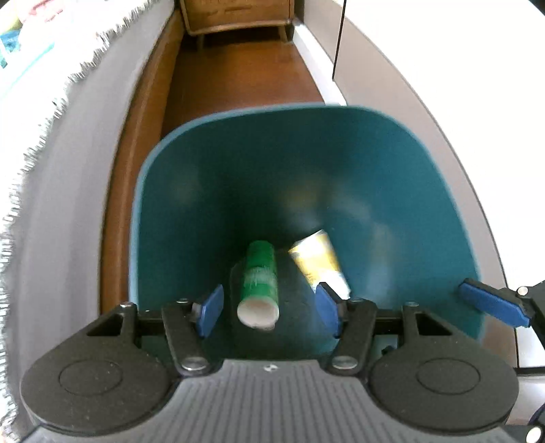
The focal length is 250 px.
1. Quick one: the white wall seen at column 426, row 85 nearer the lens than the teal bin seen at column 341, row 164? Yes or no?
no
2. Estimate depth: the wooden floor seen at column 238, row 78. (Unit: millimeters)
Roughly 879 mm from the viewpoint.
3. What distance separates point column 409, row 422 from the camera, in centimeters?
Close to 3.6 cm.
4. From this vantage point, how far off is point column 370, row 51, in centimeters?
46.3 cm from the camera.
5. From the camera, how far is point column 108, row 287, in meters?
0.310 m or so.
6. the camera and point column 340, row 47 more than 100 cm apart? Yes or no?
no
